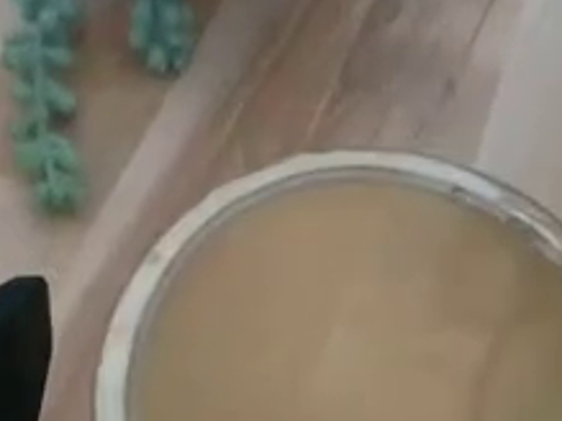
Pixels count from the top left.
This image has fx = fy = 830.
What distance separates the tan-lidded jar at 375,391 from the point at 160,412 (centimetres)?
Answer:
About 2.4 centimetres.
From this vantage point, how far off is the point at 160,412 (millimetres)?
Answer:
It's 87 millimetres away.
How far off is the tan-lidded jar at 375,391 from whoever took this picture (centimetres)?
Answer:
That's 9.3 centimetres.
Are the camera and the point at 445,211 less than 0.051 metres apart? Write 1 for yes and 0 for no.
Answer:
0
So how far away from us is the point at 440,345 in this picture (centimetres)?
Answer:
The point at 440,345 sits about 9.4 centimetres away.
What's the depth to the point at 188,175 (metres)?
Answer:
Looks like 0.227 metres.
